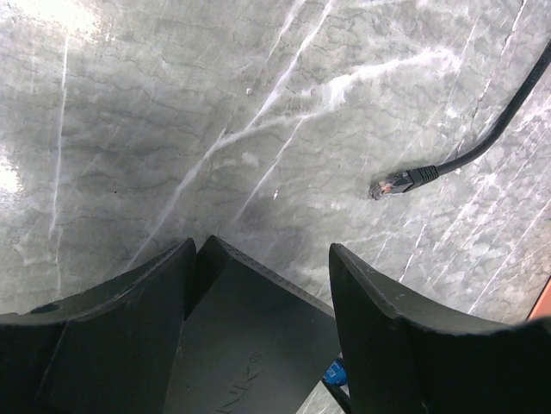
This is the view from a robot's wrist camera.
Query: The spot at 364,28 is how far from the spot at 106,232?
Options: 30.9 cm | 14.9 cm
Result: 14.9 cm
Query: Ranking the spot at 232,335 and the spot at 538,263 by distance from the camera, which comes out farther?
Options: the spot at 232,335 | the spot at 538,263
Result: the spot at 538,263
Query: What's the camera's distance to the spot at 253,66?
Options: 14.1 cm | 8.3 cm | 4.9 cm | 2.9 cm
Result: 14.1 cm
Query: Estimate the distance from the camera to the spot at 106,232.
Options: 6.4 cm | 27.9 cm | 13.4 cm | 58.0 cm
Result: 13.4 cm
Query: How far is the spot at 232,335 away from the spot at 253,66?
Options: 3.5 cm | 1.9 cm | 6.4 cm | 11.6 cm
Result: 11.6 cm
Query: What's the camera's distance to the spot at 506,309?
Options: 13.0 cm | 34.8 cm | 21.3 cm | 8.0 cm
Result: 34.8 cm
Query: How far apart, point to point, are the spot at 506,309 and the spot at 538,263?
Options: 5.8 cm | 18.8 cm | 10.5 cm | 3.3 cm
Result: 5.8 cm
